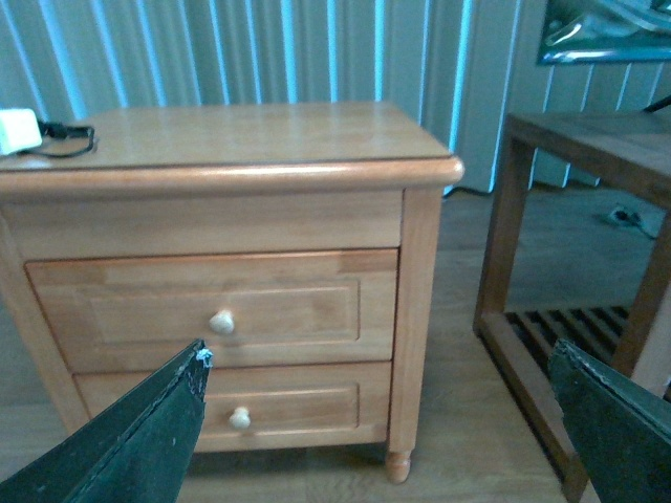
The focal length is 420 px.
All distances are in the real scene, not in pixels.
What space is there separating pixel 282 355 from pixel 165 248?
6.93 inches

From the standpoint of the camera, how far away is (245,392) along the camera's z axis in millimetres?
503

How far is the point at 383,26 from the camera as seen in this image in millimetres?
1383

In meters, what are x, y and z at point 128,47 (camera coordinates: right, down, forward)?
(-0.663, -0.667, 1.318)

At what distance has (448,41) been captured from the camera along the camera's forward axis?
4.670 feet

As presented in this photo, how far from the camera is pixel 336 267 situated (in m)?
0.42

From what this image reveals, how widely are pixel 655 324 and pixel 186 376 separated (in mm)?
489

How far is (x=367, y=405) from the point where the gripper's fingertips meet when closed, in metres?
0.46

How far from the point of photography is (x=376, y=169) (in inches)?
14.57

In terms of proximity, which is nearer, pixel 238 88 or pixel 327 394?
pixel 327 394

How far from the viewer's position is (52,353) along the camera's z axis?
0.46 m

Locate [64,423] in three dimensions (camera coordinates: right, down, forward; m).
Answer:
(-0.337, 0.207, 0.512)

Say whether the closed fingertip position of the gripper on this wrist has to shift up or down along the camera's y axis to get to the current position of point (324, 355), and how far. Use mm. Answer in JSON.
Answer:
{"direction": "down", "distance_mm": 92}

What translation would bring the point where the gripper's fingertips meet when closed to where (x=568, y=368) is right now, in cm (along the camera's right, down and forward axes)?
(4.2, 0.1, -1.2)

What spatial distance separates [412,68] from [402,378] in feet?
4.12

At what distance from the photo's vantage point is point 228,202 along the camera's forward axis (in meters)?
0.38

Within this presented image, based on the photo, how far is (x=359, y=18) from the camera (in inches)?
53.32

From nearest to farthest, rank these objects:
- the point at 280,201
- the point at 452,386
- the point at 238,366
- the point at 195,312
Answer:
the point at 280,201 → the point at 195,312 → the point at 238,366 → the point at 452,386

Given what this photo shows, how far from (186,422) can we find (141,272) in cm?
37.2

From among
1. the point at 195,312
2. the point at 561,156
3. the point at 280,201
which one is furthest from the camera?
the point at 561,156

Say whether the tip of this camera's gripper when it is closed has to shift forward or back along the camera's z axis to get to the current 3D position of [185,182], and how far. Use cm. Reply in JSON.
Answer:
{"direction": "forward", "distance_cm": 26.3}

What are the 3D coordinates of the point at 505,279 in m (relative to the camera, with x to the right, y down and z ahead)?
(0.342, 0.046, 0.842)

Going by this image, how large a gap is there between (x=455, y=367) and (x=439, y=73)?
1098mm

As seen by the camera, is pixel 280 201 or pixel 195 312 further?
pixel 195 312

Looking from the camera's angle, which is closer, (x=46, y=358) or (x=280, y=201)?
(x=280, y=201)

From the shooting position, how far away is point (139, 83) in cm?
137.0

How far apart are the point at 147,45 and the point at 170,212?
121.2 centimetres
